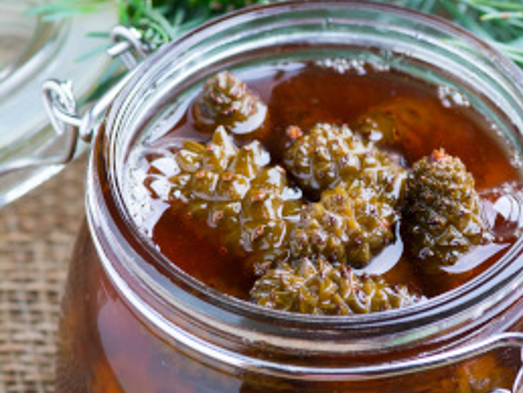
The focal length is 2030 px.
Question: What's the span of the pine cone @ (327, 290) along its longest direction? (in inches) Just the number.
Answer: 1.2

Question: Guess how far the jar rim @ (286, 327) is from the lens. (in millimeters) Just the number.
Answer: 381

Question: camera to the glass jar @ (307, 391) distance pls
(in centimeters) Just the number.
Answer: 39.0

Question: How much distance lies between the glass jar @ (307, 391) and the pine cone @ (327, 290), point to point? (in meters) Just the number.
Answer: 0.020

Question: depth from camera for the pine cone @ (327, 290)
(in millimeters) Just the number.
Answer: 388

